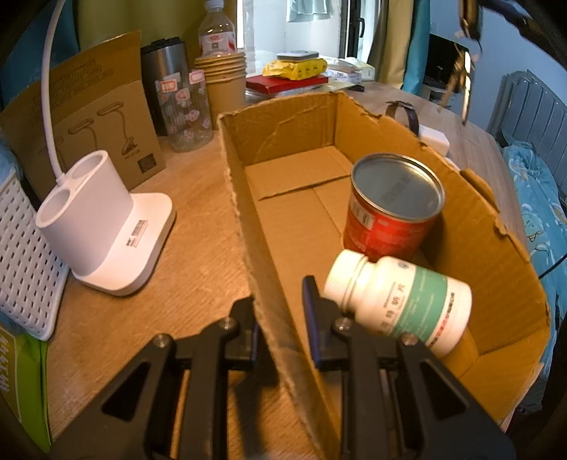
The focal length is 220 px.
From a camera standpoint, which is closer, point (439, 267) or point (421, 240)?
point (421, 240)

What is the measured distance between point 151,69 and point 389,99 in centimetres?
50.1

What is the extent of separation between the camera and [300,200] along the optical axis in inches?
7.19

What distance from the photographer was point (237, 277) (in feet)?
0.465

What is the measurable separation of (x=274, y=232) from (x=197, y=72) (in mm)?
206

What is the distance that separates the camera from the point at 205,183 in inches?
8.23

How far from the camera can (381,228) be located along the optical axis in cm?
9.9

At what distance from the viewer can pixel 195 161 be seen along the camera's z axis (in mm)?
238

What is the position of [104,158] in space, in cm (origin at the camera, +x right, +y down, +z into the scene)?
(-14.7, -5.8, 12.8)

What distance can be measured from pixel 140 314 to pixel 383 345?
147 mm

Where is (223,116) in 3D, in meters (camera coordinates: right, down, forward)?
(-0.050, -0.096, 0.164)

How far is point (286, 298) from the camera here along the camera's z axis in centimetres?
12.8

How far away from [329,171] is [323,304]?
0.143 meters

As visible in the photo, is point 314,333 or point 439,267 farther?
point 439,267

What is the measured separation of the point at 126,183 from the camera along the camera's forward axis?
200mm

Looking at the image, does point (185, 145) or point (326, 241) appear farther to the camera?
point (185, 145)

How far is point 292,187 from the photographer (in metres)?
0.191

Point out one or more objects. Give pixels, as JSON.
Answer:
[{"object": "cardboard box", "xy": [471, 226]}]
